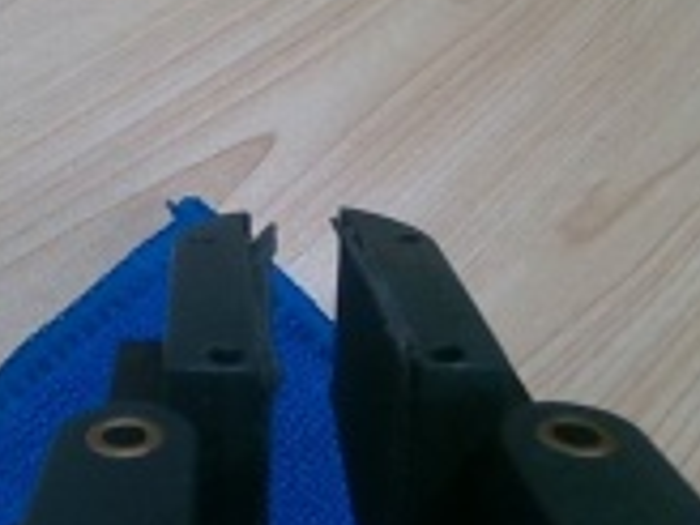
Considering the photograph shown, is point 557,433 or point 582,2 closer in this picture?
point 557,433

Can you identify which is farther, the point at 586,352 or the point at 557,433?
the point at 586,352

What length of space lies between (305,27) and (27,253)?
3.16 inches

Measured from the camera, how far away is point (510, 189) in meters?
0.197

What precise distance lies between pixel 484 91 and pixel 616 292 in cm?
5.0

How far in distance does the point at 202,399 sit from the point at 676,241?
0.503 feet

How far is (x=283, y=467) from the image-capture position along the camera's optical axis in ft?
0.473

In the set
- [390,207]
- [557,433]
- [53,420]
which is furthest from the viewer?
[390,207]

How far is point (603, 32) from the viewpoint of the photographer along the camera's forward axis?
0.230 meters

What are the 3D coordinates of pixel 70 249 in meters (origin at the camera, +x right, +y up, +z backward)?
(-0.048, 0.002, -0.155)

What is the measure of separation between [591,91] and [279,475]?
0.122 meters

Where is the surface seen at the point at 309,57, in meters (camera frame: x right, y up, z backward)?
(-0.009, 0.043, -0.194)

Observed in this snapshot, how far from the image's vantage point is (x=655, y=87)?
22.7cm

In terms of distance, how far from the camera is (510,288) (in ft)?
0.609

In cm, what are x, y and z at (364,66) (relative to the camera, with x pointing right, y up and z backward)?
(0.3, 4.2, -19.8)

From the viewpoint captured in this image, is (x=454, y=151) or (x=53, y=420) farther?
(x=454, y=151)

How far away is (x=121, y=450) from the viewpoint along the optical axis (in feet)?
0.223

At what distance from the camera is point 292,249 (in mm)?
172

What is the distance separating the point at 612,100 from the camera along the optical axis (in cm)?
22.0

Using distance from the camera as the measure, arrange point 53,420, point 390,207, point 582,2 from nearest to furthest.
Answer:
point 53,420 < point 390,207 < point 582,2

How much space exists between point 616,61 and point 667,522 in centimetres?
17.7

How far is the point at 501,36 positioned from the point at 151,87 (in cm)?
8.5

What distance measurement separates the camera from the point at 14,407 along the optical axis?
0.136 meters
